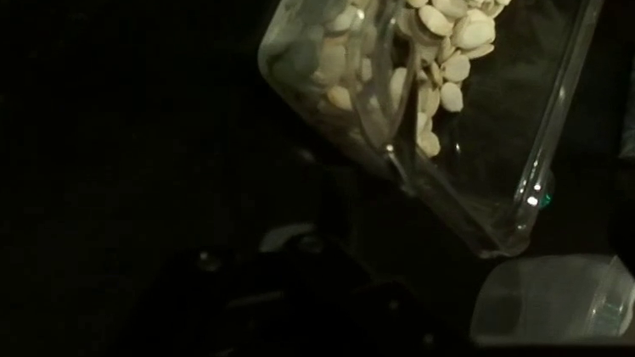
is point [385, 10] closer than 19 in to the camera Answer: yes
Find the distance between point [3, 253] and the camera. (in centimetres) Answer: 17.0 cm
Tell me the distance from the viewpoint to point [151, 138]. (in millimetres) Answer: 195 mm
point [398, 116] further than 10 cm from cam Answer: yes
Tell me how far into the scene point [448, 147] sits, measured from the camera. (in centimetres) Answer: 27.3 cm
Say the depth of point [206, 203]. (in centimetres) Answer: 21.6 cm
